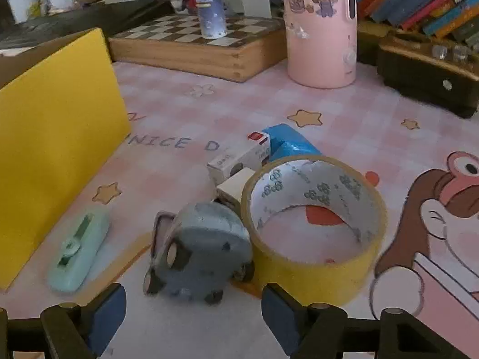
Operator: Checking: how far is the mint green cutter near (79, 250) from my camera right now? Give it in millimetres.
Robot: 226 mm.
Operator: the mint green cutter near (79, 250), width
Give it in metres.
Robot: 0.026 m.
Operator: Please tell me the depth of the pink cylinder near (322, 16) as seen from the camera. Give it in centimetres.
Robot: 29.8 cm.
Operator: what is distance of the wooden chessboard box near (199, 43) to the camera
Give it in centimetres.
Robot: 40.6 cm.
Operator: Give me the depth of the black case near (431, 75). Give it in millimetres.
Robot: 285 mm.
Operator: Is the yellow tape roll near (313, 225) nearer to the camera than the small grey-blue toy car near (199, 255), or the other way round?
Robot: The small grey-blue toy car.
